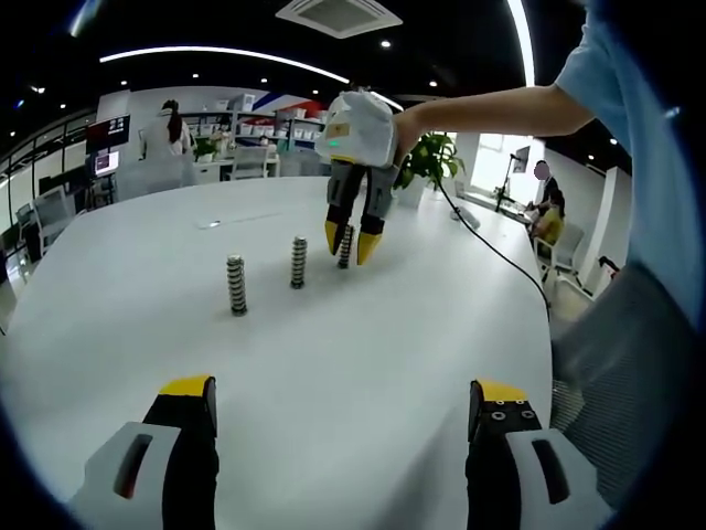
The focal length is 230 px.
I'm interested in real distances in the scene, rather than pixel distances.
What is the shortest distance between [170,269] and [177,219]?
0.260 meters

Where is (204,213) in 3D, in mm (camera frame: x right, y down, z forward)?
(-336, -144, 458)

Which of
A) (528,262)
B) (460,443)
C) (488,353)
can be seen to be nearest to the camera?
(460,443)

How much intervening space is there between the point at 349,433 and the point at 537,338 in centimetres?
27.5

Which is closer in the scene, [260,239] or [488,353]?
[488,353]

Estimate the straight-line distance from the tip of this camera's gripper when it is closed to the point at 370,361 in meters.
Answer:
0.069

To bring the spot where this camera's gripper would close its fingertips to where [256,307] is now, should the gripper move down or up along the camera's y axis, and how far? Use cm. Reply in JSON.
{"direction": "up", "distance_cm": 2.6}

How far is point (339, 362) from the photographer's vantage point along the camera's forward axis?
0.176 metres

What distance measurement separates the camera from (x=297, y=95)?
15.362ft

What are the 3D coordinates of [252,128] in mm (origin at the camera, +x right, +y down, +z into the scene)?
(-2330, -3543, 4482)

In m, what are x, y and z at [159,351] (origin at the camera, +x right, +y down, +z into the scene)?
(-0.158, 0.064, 0.140)

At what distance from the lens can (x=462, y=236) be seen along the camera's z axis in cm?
59.4

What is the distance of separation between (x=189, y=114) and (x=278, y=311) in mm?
5878

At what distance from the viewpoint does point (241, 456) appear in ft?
0.310

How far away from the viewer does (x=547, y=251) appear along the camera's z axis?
182.4 cm

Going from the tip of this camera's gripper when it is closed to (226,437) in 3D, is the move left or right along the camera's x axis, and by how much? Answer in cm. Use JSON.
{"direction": "left", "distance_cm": 7.8}

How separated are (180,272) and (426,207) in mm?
916

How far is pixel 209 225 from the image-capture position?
1.294 feet

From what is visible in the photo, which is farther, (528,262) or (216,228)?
(528,262)

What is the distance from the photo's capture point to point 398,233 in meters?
0.507

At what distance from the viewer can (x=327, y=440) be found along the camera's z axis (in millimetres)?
117

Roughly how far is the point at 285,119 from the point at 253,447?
4.527 meters

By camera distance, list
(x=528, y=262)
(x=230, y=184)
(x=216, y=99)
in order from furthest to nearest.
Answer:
(x=216, y=99), (x=230, y=184), (x=528, y=262)

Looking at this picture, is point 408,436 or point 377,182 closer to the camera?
point 408,436

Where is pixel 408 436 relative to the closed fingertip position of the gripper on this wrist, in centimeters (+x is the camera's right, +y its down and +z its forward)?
(3.6, 4.8, 0.8)

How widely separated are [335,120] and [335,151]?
0.033 meters

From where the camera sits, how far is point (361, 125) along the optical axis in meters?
0.180
